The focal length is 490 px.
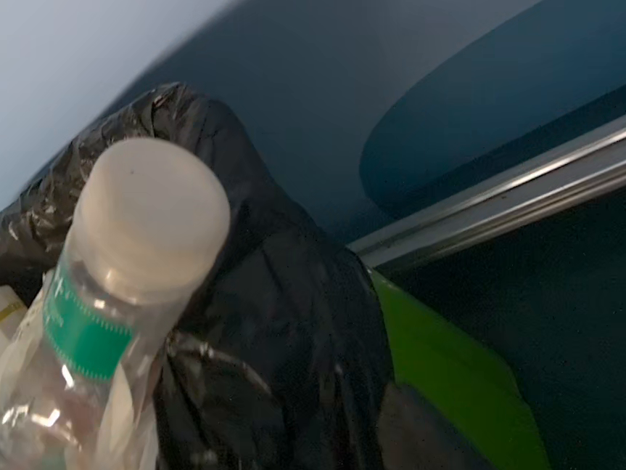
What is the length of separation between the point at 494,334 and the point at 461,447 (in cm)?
42.5

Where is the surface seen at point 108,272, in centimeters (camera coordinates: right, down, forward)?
(-5.2, 0.9, 12.0)

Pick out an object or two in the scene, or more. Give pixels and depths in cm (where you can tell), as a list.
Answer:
- green band (83, 336)
- whitish cap (156, 216): 12.4 cm

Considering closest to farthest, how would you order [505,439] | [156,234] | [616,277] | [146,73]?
[156,234] < [146,73] < [505,439] < [616,277]

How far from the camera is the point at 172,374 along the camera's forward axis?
0.15m

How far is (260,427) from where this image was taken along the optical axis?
0.14 metres

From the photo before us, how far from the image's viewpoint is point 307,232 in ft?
0.62

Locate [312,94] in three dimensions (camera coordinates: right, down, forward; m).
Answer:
(-0.002, -0.094, 0.352)

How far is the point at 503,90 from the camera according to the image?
0.39m

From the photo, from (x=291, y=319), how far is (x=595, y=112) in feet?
1.12

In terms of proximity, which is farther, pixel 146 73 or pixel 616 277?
pixel 616 277

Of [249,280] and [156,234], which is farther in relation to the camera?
[249,280]

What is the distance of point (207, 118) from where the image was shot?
19.0cm

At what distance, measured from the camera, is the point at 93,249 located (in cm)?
11.9

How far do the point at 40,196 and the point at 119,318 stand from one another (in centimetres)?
17.4

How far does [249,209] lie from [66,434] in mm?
91

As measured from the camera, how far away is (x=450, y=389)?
1.213ft

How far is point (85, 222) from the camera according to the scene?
120 millimetres
